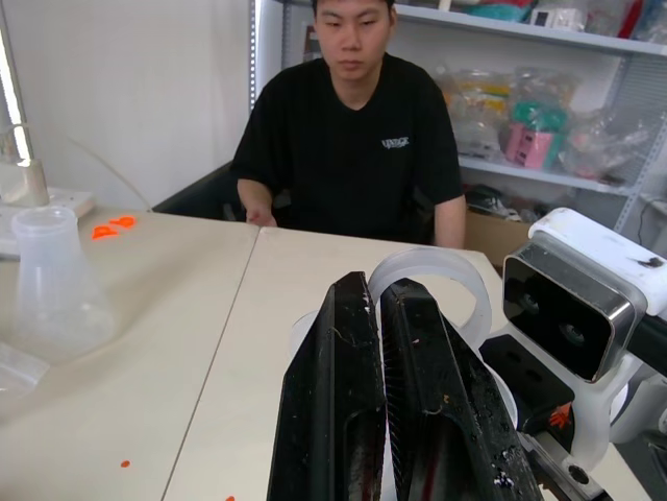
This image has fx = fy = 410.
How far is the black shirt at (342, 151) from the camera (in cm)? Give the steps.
True span ~ 53.3 cm
Edges: (234, 159), (454, 143)
Span in the image = sqrt((454 - 234)**2 + (159 - 143)**2) = 221 px
Distance = focal length * true span / span in the image = 410 * 53.3 / 221 = 98.9 cm
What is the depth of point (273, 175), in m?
1.025
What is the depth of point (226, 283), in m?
0.534
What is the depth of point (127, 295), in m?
0.477
